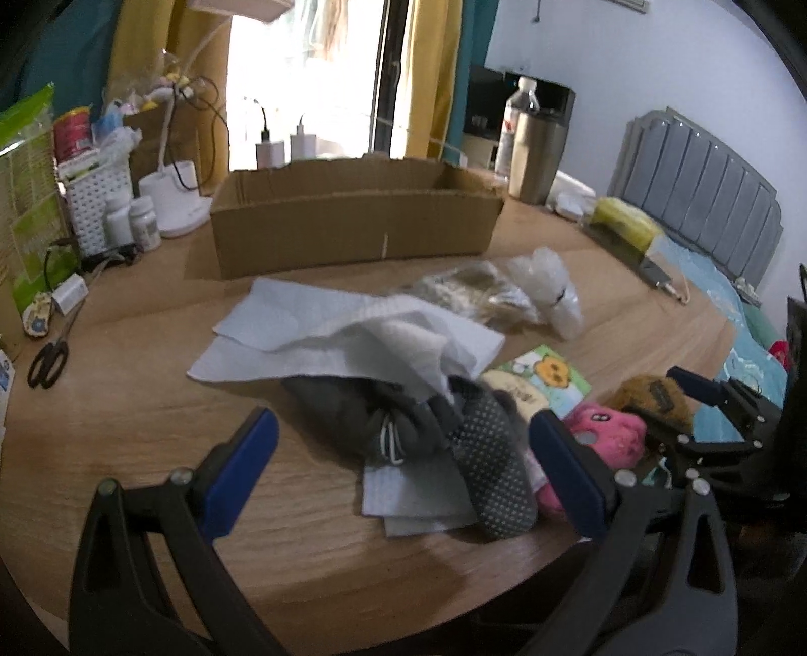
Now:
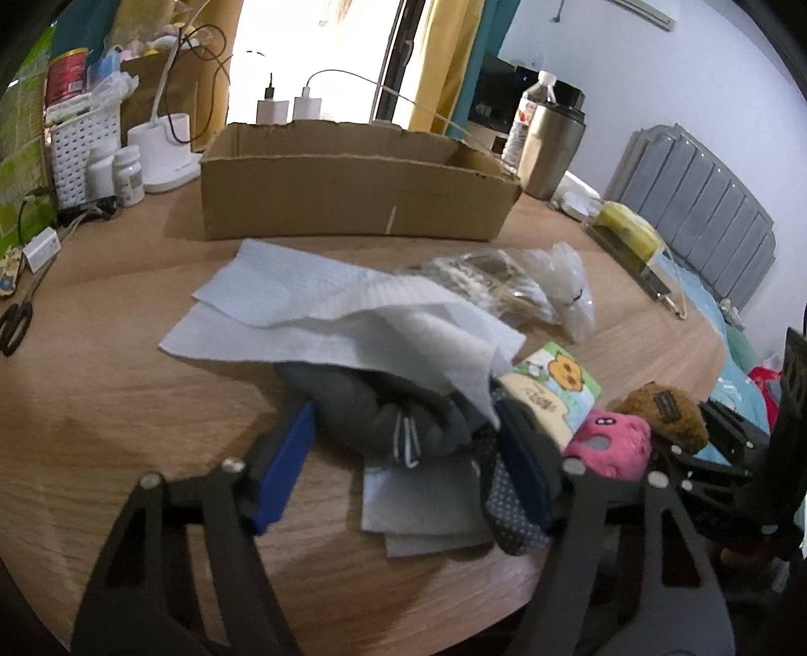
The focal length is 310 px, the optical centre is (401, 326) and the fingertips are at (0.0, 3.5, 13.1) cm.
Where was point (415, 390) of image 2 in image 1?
[395, 394]
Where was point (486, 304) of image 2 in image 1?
[468, 313]
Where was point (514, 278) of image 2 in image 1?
[495, 286]
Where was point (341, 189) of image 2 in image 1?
[335, 225]
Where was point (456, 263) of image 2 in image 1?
[441, 279]
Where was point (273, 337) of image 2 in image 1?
[282, 358]
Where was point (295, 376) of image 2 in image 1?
[299, 389]
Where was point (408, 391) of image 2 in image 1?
[390, 397]
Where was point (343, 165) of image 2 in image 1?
[335, 203]
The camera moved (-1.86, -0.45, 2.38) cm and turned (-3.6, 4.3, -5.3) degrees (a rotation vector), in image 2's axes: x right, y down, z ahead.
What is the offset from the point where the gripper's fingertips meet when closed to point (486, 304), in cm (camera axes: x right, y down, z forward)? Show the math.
Same point in image 1: (468, 313)
Lens distortion: small
With the camera's turn undone = (468, 313) rotated by (3.6, -4.3, 5.3) degrees = (446, 299)
Parallax in x = 446 - 486 = -40 px
Pixels from centre = 446 - 401 = 45 px
Depth = (focal length * move right - pixels from centre * move ahead) / parallax = (310 * (-1.86) - 45 * 2.38) / (-40) = (-576.6 - 107.1) / (-40) = -683.7 / (-40) = 17.1 cm
Right of the camera = (x - centre x) * depth / focal length = (486 - 401) * 17.1 / 310 = 4.7 cm
Down from the camera = (y - centre y) * depth / focal length = (304 - 326) * 17.1 / 310 = -1.2 cm
Offset = (right, down, depth) - fingertips = (4.7, -1.2, 17.1) - (0.0, 3.5, 13.1) = (4.7, -4.7, 4.0) cm
Between the fingers? no
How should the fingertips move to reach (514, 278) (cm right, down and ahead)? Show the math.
Same point in image 1: (495, 286)
Lens distortion: small
With the camera's turn undone = (495, 286) rotated by (3.6, -4.3, 5.3) degrees = (475, 275)
Parallax in x = 475 - 514 = -39 px
Pixels from centre = 475 - 401 = 74 px
Depth = (focal length * move right - pixels from centre * move ahead) / parallax = (310 * (-1.86) - 74 * 2.38) / (-39) = (-576.6 - 176.12) / (-39) = -752.72 / (-39) = 19.3 cm
Right of the camera ~ 7.4 cm
Down from the camera ~ -3.2 cm
Offset = (right, down, depth) - fingertips = (7.4, -3.2, 19.3) - (0.0, 3.5, 13.1) = (7.4, -6.7, 6.2) cm
Between the fingers? no
